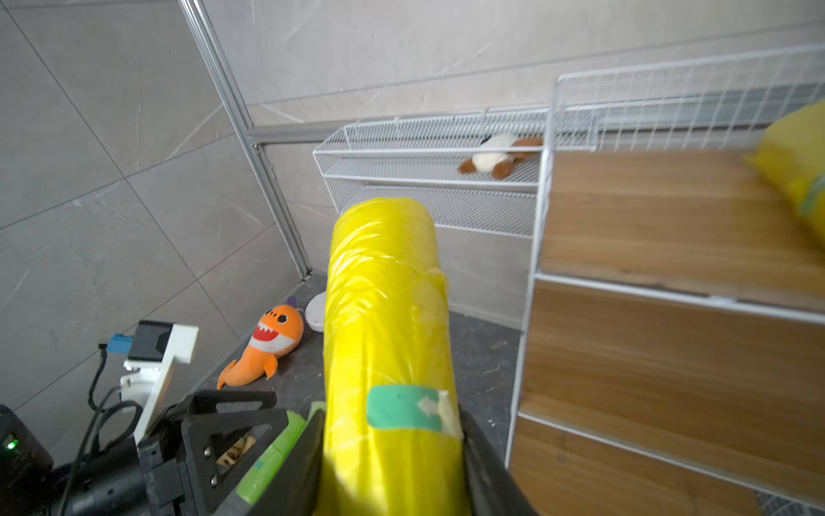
The segment joining the yellow roll @ x=393, y=463 and the teal sticker @ x=399, y=405 has a length of 1.2 centimeters.
Measured along its longest side, the teal sticker @ x=399, y=405 is about 1.9 centimeters.
